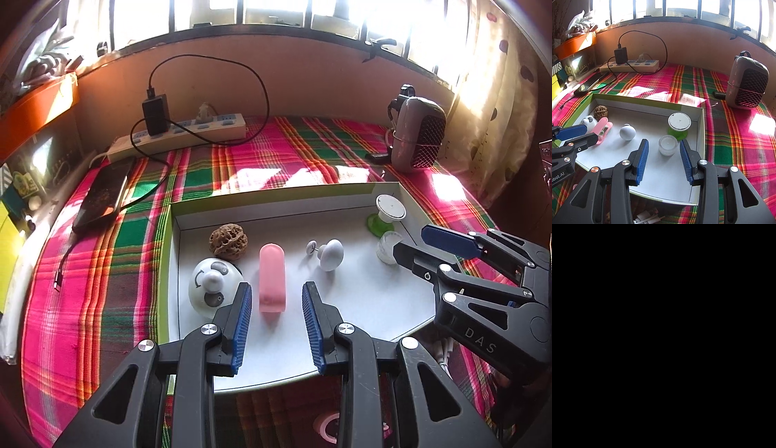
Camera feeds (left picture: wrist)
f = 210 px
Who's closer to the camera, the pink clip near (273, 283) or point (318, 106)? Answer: the pink clip near (273, 283)
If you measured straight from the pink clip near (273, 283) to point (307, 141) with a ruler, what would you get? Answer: 28.6 centimeters
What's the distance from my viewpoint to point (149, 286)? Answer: 15.4 centimeters
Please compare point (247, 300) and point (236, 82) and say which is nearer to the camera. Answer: point (247, 300)
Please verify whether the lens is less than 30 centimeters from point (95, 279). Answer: yes
